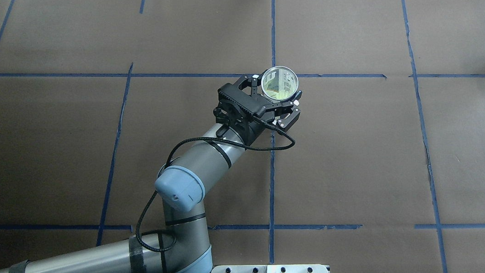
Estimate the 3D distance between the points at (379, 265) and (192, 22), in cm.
82.3
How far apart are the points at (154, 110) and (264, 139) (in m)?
0.305
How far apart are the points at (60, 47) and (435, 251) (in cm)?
113.4
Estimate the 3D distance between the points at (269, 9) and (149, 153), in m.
0.541
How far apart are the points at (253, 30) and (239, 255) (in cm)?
60.8
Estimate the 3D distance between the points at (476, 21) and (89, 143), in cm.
115.3
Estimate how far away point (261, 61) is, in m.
0.908
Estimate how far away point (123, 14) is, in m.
0.968
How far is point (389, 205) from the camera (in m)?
0.777
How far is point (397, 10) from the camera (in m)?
0.982
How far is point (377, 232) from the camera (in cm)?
75.5
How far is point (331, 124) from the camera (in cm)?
84.8
